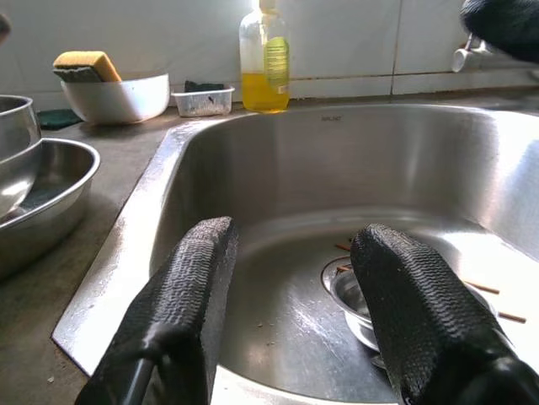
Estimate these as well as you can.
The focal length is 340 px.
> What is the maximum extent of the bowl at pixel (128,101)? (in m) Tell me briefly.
I make the bowl at pixel (128,101) about 0.117 meters.
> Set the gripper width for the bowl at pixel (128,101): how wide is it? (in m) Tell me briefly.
About 0.050 meters, judging by the image.
